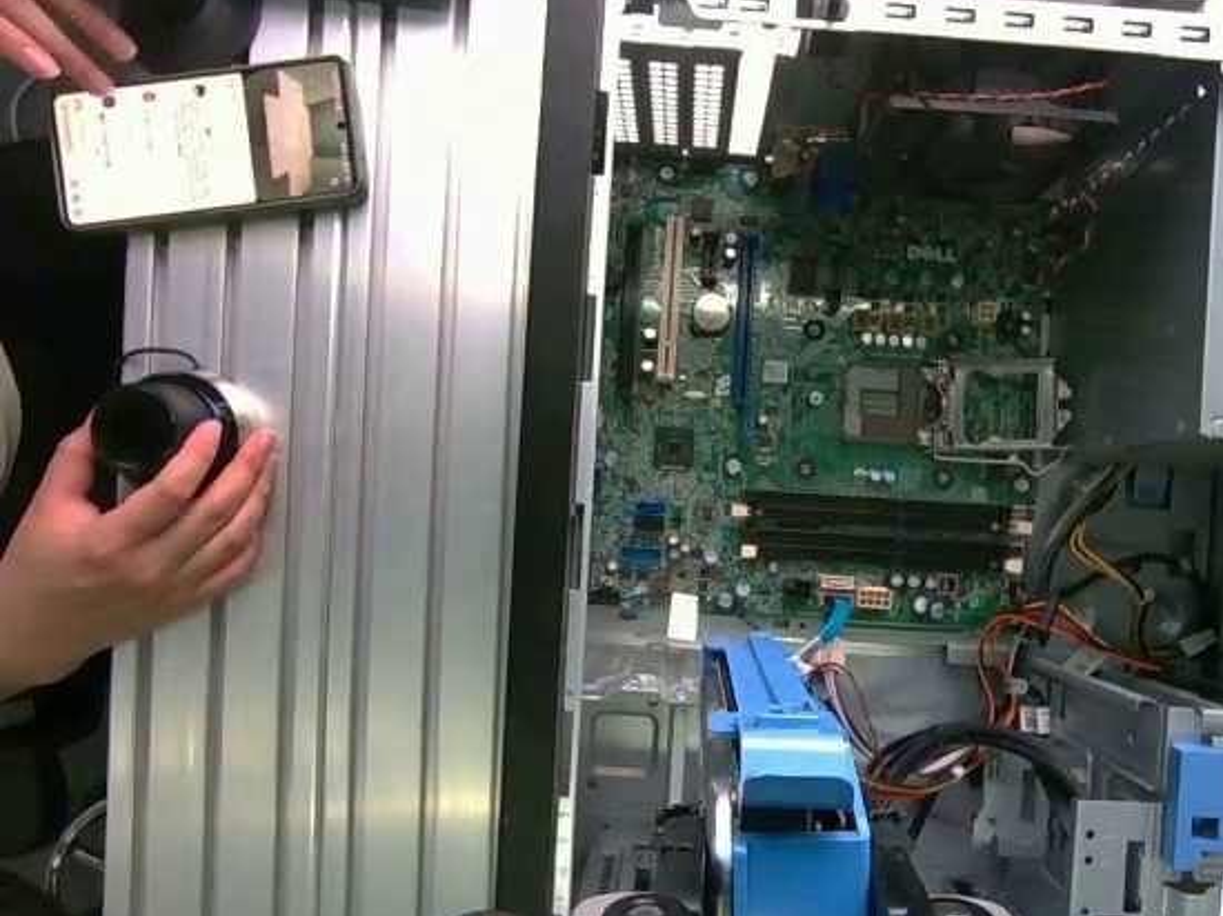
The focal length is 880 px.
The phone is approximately 7.5 cm in width.
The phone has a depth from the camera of 47.1 cm.
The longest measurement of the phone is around 16.6 cm.
